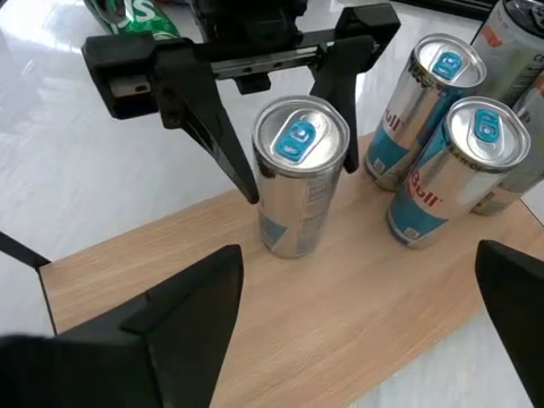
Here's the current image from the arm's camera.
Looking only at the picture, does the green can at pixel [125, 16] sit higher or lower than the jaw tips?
higher
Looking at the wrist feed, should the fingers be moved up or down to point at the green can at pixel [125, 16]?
up
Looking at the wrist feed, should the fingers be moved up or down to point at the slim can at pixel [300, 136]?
up
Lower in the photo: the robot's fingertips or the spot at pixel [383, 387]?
the spot at pixel [383, 387]
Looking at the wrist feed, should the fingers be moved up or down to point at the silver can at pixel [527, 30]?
up
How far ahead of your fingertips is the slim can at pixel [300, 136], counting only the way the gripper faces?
4.2in
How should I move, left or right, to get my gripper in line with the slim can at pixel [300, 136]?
left
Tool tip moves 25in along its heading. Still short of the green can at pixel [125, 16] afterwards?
no
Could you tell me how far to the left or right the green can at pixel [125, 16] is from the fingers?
left by 8.5in
